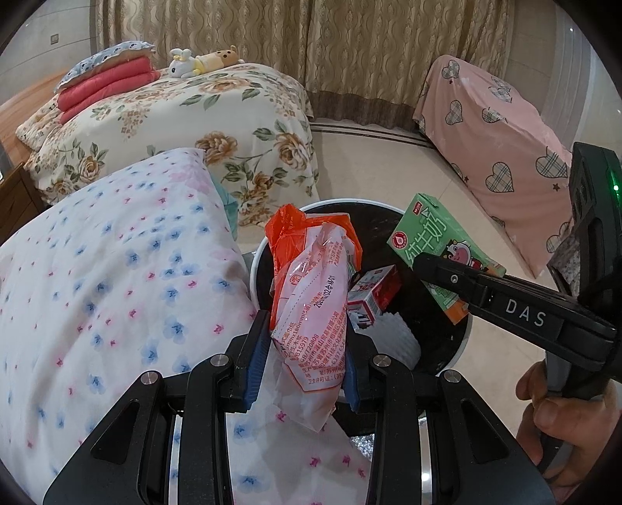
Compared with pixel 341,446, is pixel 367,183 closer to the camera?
no
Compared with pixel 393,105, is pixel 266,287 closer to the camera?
yes
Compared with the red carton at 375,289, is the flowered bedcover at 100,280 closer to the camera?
yes
